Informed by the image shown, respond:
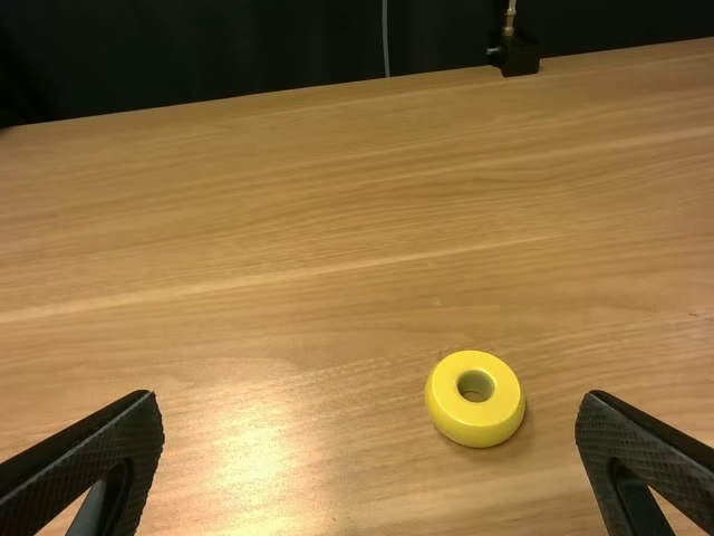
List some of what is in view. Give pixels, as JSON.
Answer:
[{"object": "yellow ring", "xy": [476, 398]}]

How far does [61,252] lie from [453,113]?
40.1cm

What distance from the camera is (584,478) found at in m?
0.195

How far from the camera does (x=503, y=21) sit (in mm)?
561

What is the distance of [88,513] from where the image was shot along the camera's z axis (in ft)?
0.208

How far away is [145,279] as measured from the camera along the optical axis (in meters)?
0.319

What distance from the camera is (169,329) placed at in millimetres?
281

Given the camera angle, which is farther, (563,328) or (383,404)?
(563,328)

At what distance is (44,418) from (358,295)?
7.60 inches

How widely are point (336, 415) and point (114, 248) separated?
0.789 ft

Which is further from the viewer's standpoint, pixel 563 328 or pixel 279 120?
pixel 279 120

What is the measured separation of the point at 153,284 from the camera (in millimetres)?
314

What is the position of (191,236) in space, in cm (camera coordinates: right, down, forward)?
(-13.7, -2.4, 35.3)

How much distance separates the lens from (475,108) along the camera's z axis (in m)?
0.487

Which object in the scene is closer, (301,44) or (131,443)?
(131,443)

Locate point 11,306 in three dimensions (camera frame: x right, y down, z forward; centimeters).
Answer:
(-24.9, 2.9, 30.9)

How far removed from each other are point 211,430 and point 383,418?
0.090 meters

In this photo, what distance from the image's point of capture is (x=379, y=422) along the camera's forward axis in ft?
0.733
